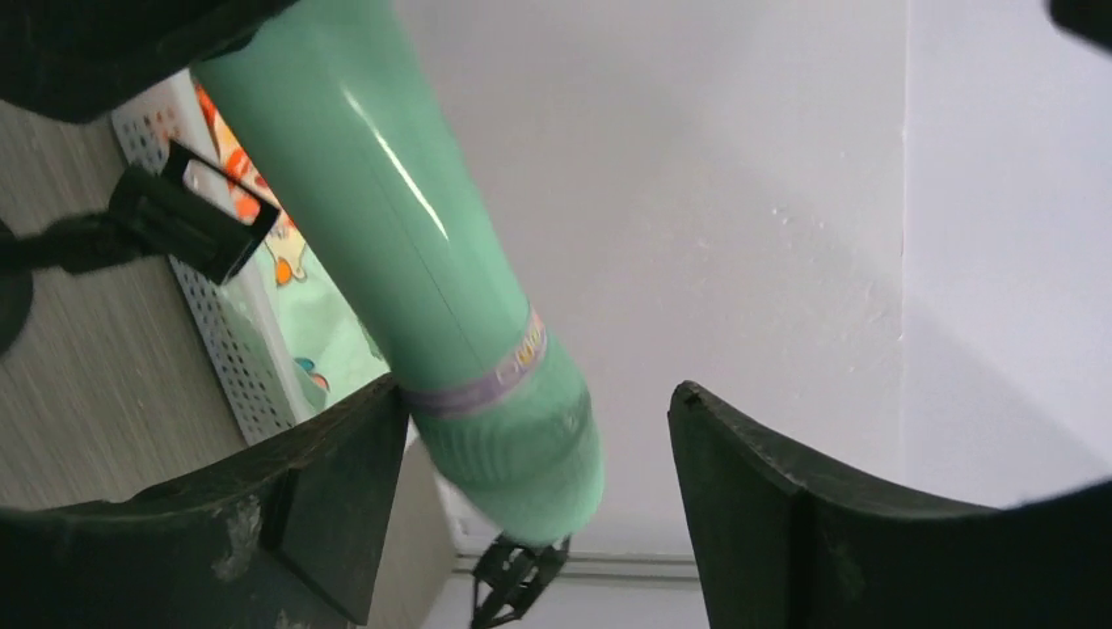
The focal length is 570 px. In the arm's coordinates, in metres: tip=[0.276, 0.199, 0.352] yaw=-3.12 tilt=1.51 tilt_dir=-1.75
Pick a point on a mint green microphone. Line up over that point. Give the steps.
Mint green microphone: pixel (321, 95)
Where the gripper would land: (537, 390)
Offset right in the picture ≈ -0.088 m
Offset up in the picture ≈ 0.015 m
Picture right, in the arm's axes = (cos(yaw), sin(yaw)) = (cos(-3.12), sin(-3.12)) = (-1.000, -0.022)
Picture up, in the arm's axes = (-sin(yaw), cos(yaw)) = (0.022, -1.000)
Move = offset right * picture right + offset up * picture up = -0.088 * (-1.000, -0.022) + 0.015 * (0.022, -1.000) = (0.088, -0.013) m
New position = tip + move = (0.276, 0.199) + (0.088, -0.013) = (0.364, 0.186) m
Distance to move = sqrt(0.088^2 + (-0.013)^2) = 0.089 m
Lined up before moving (within 0.02 m)? 0.089 >= 0.02, so no
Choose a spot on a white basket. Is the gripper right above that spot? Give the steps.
White basket: pixel (234, 313)
Where the gripper would land: (537, 390)
Offset right in the picture ≈ 0.128 m, after correcting for the viewing angle (in raw pixels, the point is left of the landing spot)
Offset up in the picture ≈ 0.133 m
Picture right, in the arm's axes = (cos(yaw), sin(yaw)) = (cos(-3.12), sin(-3.12)) = (-1.000, -0.022)
Picture up, in the arm's axes = (-sin(yaw), cos(yaw)) = (0.022, -1.000)
Move = offset right * picture right + offset up * picture up = 0.128 * (-1.000, -0.022) + 0.133 * (0.022, -1.000) = (-0.125, -0.136) m
New position = tip + move = (0.276, 0.199) + (-0.125, -0.136) = (0.151, 0.063) m
Distance to move = sqrt((-0.125)^2 + (-0.136)^2) = 0.185 m
Lined up (within 0.02 m)? 0.185 >= 0.02, so no
